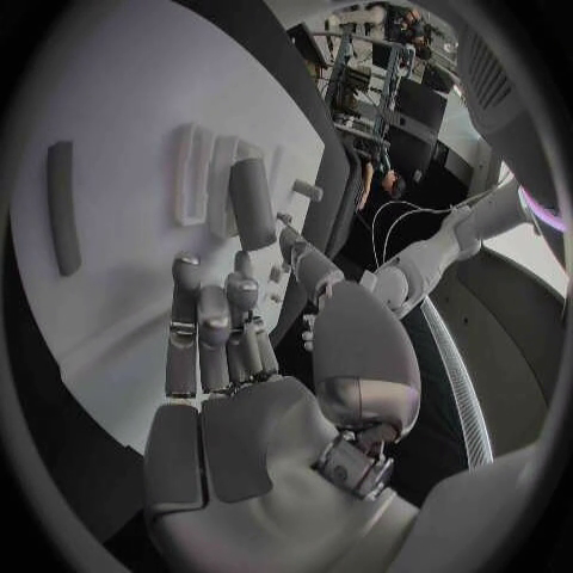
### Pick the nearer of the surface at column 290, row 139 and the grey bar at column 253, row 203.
the grey bar at column 253, row 203

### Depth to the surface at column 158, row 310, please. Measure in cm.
11.0 cm

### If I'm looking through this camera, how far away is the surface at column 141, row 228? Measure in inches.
3.0 in

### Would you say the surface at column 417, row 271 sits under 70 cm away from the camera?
yes

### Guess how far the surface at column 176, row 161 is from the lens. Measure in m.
0.079 m

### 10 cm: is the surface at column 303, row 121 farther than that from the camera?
yes

